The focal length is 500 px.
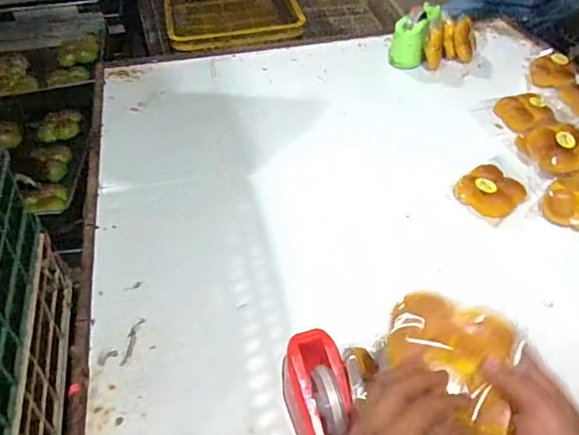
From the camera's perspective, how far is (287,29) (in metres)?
1.602

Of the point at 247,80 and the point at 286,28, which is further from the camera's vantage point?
the point at 286,28

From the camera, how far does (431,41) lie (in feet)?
4.296

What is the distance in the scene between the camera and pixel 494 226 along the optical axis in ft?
2.904

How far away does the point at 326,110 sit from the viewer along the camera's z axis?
124.5 centimetres

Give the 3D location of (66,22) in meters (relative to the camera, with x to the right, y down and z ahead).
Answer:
(-0.744, -0.651, 1.669)

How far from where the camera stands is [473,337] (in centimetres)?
43.4

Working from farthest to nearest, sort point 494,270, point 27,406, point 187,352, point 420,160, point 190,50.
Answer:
1. point 190,50
2. point 420,160
3. point 494,270
4. point 187,352
5. point 27,406

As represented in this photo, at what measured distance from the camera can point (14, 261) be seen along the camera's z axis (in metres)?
0.634

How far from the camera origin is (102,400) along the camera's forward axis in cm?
70.8

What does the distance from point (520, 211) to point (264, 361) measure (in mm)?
545

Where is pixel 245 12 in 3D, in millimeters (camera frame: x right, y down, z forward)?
(-184, -859, 2081)

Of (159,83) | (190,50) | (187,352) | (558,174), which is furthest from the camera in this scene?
(190,50)

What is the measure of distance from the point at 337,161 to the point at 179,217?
1.194ft

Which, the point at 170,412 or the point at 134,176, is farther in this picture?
the point at 134,176

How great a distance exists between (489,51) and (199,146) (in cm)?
86.6

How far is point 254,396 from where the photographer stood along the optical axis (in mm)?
708

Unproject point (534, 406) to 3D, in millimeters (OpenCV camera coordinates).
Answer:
(186, 143, 381)

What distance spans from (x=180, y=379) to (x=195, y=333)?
0.253ft

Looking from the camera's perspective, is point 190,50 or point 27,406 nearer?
point 27,406

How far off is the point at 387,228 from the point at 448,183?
17.4cm

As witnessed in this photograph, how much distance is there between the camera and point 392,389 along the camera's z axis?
366 mm

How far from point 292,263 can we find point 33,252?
40.0 cm
